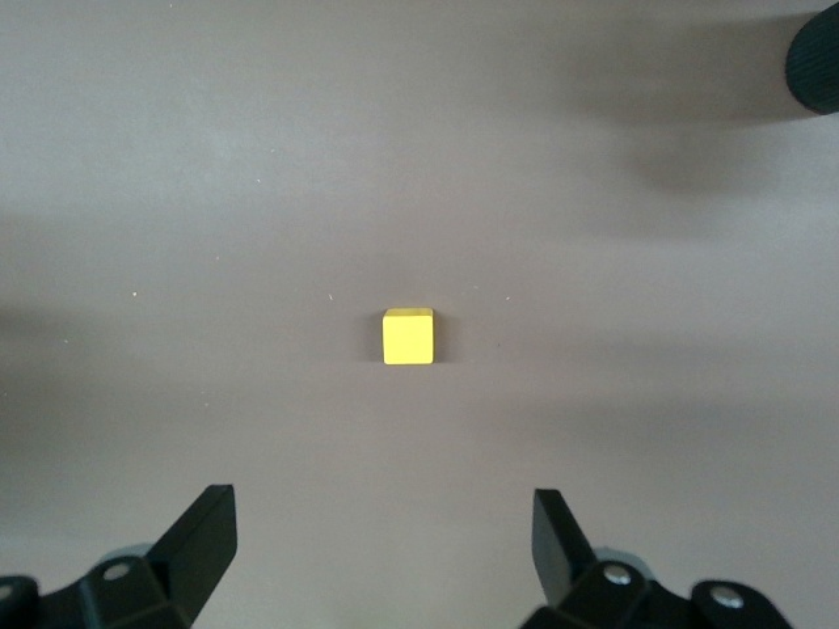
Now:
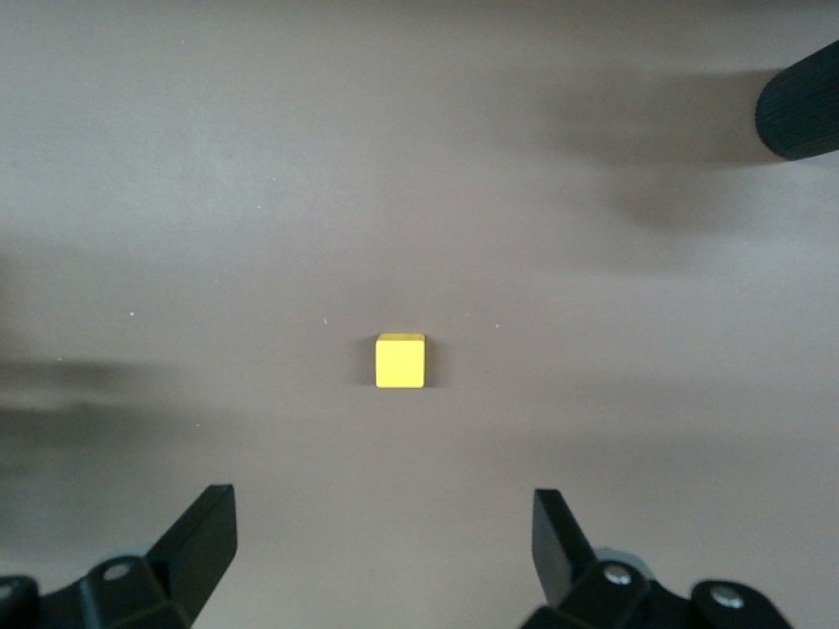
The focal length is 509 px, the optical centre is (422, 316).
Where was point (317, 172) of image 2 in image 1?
[317, 141]
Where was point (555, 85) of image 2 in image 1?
[567, 40]
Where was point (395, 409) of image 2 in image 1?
[404, 385]
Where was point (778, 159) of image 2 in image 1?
[809, 113]
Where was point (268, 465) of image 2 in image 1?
[277, 444]
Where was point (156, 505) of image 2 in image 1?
[169, 484]
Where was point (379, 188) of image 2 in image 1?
[382, 156]
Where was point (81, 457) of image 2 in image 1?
[93, 438]
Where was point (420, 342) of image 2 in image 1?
[428, 317]
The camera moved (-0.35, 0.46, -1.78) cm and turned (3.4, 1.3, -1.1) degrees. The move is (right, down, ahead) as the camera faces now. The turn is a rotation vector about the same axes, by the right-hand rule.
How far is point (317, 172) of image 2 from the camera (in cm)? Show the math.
Same point in image 1: (317, 141)
Lens distortion: small
With the camera's turn undone = (317, 141) rotated by (-3.4, -1.3, 1.1) degrees = (310, 171)
Disparity in x = 310 − 317 = -7 px, too small to triangulate
Estimated depth ≈ 55.0 cm
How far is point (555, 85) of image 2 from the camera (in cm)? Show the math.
Same point in image 1: (567, 40)
Lens distortion: small
With the camera's turn undone = (567, 40) rotated by (-3.4, -1.3, 1.1) degrees = (555, 82)
Disparity in y = 82 − 85 = -3 px, too small to triangulate
Estimated depth ≈ 53.2 cm
